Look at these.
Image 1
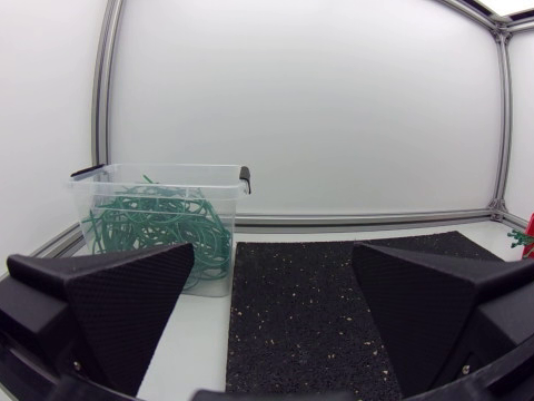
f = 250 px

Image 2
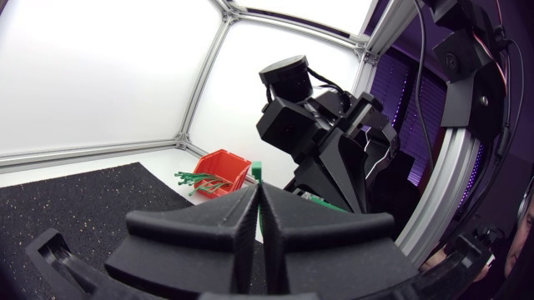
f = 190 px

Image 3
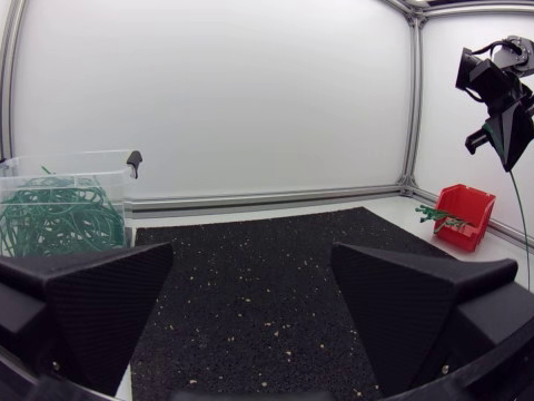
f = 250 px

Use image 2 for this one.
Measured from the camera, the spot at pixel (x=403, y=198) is 102.6 cm away.
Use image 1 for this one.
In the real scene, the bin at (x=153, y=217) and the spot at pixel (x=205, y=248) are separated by 8.0 cm, point to point.
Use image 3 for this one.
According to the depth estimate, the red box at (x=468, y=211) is 59.8 cm from the camera.
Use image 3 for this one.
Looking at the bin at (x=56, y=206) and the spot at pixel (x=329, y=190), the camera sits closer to the bin at (x=56, y=206).
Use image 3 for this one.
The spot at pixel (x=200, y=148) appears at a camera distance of 60.4 cm.
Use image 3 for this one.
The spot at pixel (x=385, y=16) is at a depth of 68.6 cm.
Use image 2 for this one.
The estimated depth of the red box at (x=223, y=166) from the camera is 77.0 cm.
